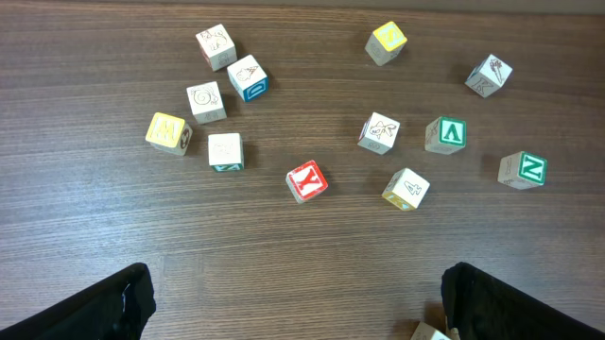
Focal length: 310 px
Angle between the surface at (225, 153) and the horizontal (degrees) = 3
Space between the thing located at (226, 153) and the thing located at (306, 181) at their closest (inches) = 1.7
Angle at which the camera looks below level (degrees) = 76
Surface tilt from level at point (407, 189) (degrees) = 2
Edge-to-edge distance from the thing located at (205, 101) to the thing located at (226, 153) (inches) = 1.0
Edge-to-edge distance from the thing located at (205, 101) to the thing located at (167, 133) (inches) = 0.4
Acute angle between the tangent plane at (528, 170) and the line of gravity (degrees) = 89
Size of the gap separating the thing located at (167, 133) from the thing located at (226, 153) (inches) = 0.9
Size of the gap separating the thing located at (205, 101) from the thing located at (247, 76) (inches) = 0.6
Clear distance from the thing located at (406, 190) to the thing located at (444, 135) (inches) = 1.7
